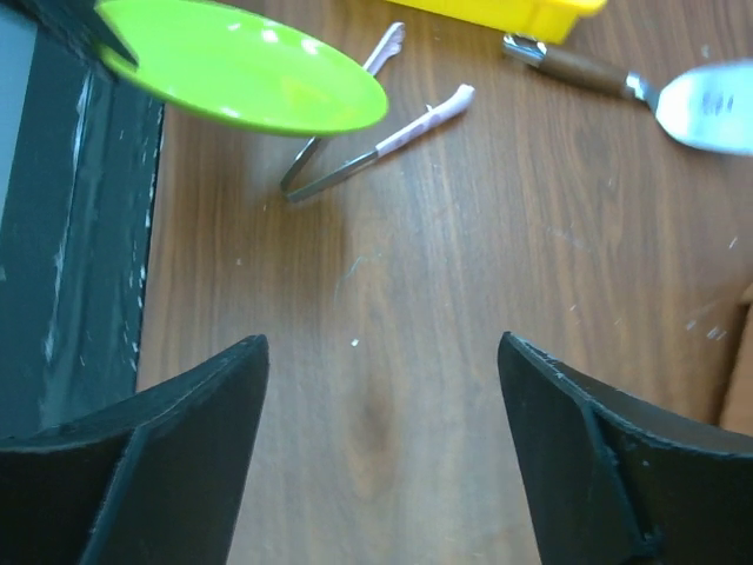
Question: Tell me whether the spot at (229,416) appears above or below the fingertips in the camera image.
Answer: In the camera image, the spot at (229,416) is below the fingertips.

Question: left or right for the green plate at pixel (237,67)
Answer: From the hand's current position, the green plate is to the left.

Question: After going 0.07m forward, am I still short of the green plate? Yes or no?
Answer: Yes

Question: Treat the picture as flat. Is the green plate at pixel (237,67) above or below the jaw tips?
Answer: In the picture, the green plate at pixel (237,67) is above the jaw tips.

